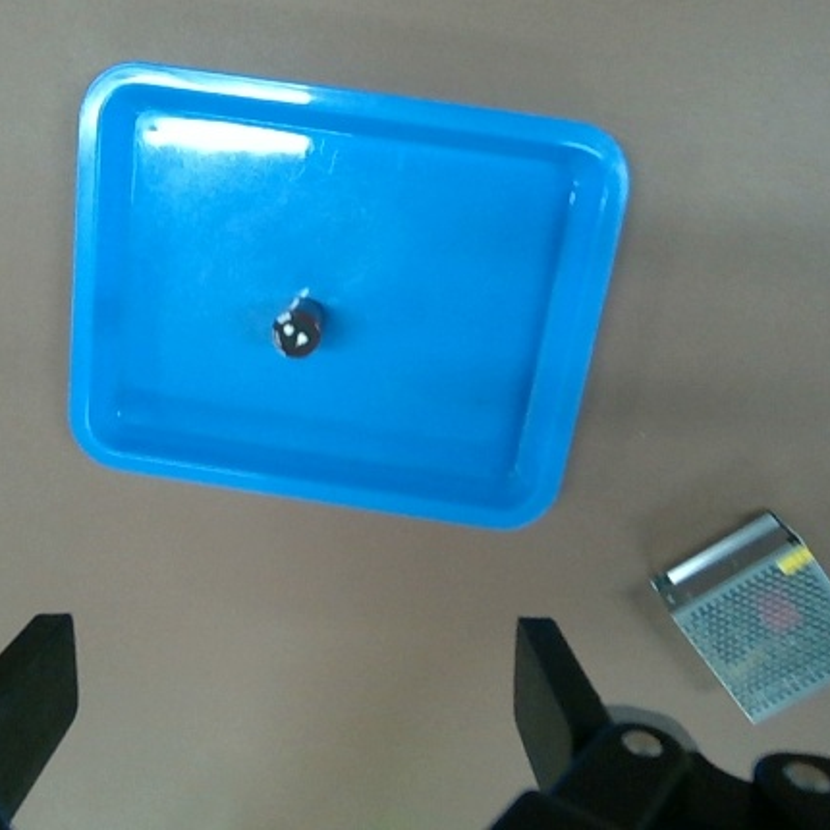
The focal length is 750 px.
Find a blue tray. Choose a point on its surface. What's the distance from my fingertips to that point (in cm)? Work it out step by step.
Where the fingertips would meet: pixel (295, 657), depth: about 16.4 cm
Blue tray: pixel (441, 232), depth: about 48.7 cm
Ahead = object depth - fingertip depth = 48.7 - 16.4 = 32.3 cm
Right of the fingertips: about 7.5 cm
Down from the fingertips: about -15.5 cm
Straight-line distance = sqrt(ahead^2 + right^2 + down^2) = sqrt(32.3^2 + 7.5^2 + (-15.5)^2) = 36.6 cm
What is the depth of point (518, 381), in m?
0.511
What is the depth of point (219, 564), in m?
0.568
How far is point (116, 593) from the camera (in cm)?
58.0
